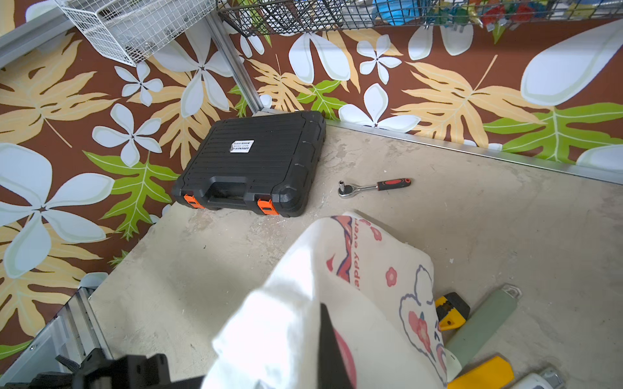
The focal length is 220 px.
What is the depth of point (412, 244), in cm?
39.3
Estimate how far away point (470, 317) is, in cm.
31.6
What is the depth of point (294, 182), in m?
0.458
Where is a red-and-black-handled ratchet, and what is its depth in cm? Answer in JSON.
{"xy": [347, 191], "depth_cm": 47.9}
